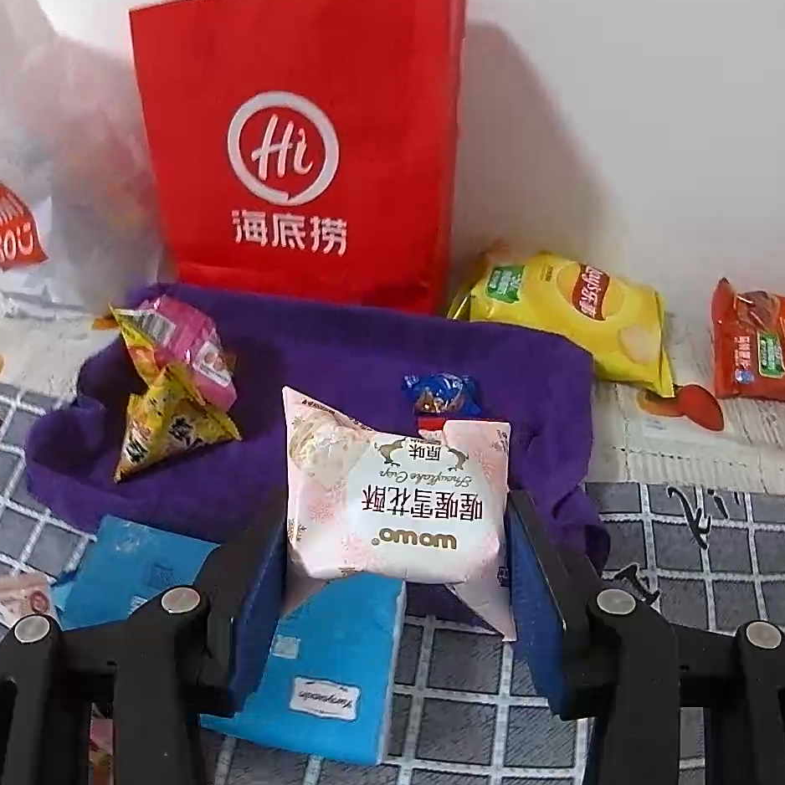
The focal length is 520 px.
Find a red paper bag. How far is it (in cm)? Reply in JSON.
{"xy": [302, 109], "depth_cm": 30.2}
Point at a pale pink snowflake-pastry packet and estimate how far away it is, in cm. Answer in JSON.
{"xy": [395, 505], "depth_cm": 10.1}
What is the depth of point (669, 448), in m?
0.340
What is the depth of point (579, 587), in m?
0.080
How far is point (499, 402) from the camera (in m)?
0.355
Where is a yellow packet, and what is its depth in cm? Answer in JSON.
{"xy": [613, 317], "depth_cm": 39.1}
